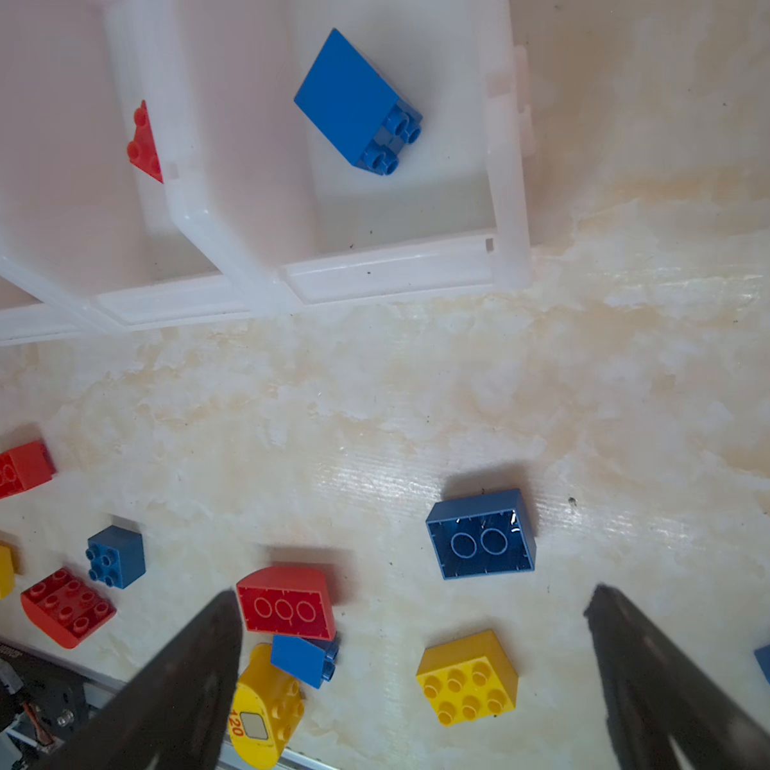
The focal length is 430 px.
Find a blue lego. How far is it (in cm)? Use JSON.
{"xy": [368, 121], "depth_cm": 17.7}
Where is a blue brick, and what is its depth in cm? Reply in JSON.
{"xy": [480, 530], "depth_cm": 21.7}
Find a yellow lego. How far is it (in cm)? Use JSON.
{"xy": [467, 677], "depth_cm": 23.8}
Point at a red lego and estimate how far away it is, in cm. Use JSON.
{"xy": [283, 595], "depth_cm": 26.6}
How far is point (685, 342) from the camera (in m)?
0.189
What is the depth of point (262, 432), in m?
0.273
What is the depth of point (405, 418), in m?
0.240
